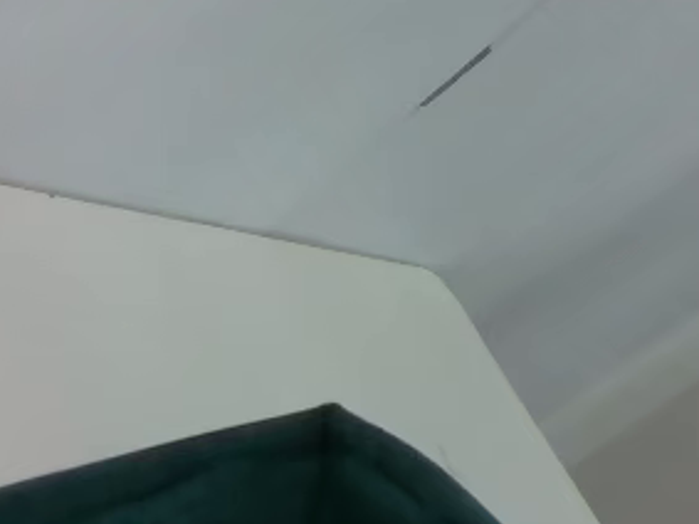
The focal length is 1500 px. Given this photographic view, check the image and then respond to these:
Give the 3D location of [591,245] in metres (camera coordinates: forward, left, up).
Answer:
(1.014, -0.163, 0.011)

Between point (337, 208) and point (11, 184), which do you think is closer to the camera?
point (11, 184)

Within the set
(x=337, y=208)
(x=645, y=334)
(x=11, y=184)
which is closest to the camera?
(x=11, y=184)

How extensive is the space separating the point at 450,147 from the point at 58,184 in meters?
0.232

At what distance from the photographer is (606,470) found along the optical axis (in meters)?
1.607

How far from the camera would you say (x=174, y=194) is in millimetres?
652

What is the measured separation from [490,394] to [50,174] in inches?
13.85

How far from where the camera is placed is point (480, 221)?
87.0cm

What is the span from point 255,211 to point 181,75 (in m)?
0.146

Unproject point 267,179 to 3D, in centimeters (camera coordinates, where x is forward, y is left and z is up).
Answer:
(68.5, 3.7, 3.7)

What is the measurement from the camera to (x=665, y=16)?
0.747m

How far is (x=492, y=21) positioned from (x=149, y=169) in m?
0.163

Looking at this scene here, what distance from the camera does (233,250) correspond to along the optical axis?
0.704 meters

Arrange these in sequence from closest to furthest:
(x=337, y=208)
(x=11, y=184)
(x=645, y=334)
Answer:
1. (x=11, y=184)
2. (x=337, y=208)
3. (x=645, y=334)

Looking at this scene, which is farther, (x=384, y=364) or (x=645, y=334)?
(x=645, y=334)

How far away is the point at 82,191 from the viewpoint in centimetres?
61.3

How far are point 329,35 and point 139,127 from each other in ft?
0.273

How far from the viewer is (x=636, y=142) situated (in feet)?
2.893

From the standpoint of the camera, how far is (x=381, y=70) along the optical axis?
2.126 feet

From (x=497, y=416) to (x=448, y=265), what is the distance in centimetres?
11.2

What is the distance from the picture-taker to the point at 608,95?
2.625 feet

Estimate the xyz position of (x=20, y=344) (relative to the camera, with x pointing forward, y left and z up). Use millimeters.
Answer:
(516, 112, -28)

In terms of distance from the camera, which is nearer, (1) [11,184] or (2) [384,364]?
(1) [11,184]
